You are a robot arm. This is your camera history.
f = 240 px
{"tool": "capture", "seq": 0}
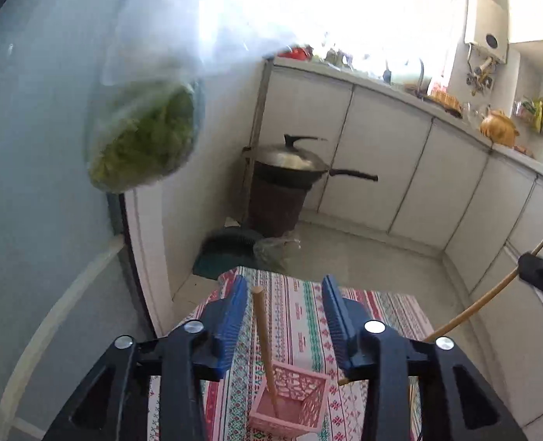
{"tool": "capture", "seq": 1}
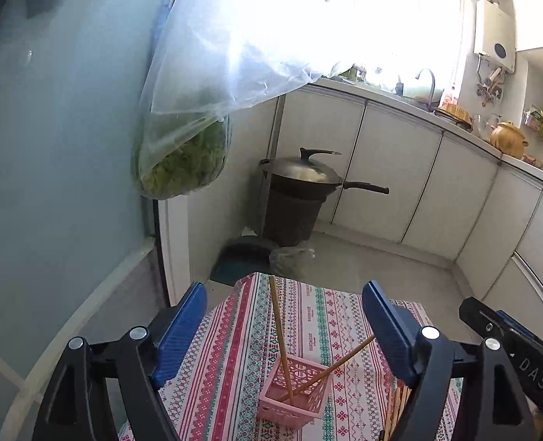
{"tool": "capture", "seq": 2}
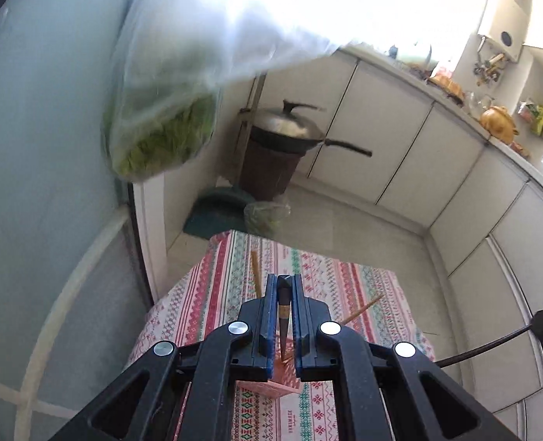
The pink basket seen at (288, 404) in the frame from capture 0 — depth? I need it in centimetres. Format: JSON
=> {"estimate_cm": 27.1}
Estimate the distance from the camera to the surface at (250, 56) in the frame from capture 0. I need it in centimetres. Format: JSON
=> {"estimate_cm": 11.2}
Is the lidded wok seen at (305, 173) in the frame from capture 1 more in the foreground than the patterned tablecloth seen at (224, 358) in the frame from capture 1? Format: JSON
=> {"estimate": false}
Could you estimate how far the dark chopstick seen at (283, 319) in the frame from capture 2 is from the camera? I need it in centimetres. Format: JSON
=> {"estimate_cm": 12.2}
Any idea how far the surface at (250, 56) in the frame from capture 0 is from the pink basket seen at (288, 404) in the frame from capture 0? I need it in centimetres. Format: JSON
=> {"estimate_cm": 39.3}
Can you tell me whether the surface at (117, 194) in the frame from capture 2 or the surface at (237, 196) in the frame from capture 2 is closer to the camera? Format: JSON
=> {"estimate": "surface at (117, 194) in the frame from capture 2"}
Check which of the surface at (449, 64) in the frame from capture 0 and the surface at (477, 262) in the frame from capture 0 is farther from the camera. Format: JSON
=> {"estimate": "surface at (449, 64) in the frame from capture 0"}
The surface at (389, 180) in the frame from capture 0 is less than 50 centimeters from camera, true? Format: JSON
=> {"estimate": false}
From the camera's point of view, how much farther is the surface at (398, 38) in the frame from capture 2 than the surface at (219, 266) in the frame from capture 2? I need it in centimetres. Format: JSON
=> {"estimate_cm": 57.4}
